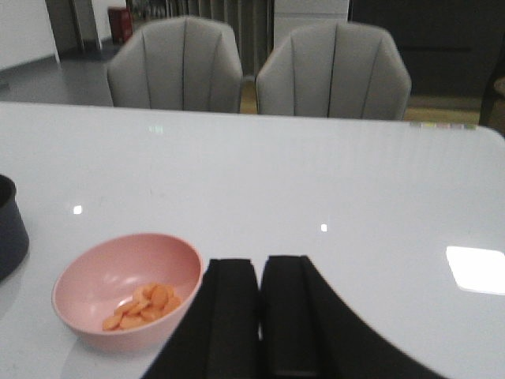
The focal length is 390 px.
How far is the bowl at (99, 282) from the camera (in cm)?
39.6
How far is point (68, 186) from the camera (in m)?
0.628
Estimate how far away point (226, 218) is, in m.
0.545
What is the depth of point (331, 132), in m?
0.821
